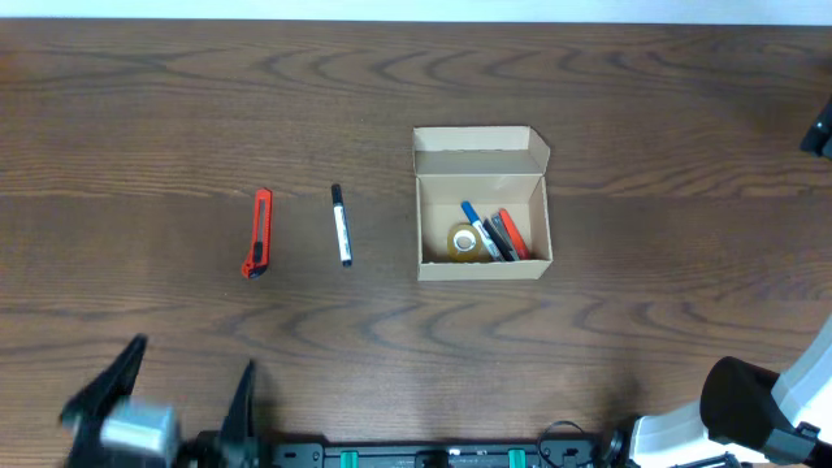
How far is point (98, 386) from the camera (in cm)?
44.4
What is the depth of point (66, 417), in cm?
42.7
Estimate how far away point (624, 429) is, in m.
0.731
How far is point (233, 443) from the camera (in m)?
0.438
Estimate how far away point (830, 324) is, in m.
0.415
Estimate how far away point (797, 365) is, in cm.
42.9
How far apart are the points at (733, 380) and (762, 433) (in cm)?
7.0
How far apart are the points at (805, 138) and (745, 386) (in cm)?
25.2
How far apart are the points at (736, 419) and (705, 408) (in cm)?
5.8
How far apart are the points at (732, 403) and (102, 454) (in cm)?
47.4
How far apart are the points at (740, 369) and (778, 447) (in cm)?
7.8
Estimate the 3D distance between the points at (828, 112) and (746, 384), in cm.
26.7
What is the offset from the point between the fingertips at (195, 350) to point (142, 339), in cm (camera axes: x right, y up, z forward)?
-4.4, 0.9, 0.0
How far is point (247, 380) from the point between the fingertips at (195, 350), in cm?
5.3
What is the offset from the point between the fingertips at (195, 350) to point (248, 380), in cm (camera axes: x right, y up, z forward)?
4.7, -2.1, -1.3
